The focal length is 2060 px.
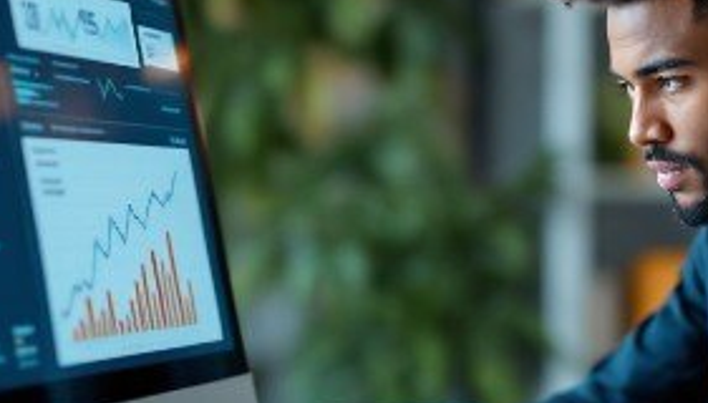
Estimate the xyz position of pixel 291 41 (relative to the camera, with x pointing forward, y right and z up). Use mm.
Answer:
(4392, -132, 339)

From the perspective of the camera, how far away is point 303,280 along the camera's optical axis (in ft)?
13.9

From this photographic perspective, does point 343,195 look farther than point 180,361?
Yes

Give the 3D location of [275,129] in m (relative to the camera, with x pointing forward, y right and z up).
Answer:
(4.39, -0.16, 0.15)

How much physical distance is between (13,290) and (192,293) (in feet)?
1.20

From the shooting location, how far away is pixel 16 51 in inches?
56.5

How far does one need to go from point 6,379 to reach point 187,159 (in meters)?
0.44

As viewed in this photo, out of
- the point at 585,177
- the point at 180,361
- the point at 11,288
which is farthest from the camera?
the point at 585,177

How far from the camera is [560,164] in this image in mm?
4331

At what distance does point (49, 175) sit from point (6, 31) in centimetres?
10

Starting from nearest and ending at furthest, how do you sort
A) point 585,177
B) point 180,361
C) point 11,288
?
point 11,288 → point 180,361 → point 585,177

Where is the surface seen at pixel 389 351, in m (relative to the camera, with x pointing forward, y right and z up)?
(4.32, 0.07, -0.31)

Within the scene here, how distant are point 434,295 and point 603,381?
2.27 m

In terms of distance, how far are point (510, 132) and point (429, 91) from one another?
0.47m

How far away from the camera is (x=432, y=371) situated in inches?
167

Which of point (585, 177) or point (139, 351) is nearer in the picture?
point (139, 351)

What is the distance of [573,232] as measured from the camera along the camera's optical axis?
14.3ft

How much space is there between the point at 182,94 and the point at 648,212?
9.93ft

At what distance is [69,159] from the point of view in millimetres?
1479

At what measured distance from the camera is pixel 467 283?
437cm

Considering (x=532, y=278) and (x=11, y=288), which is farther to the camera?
(x=532, y=278)

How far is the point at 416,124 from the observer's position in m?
4.37

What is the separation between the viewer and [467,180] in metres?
4.79
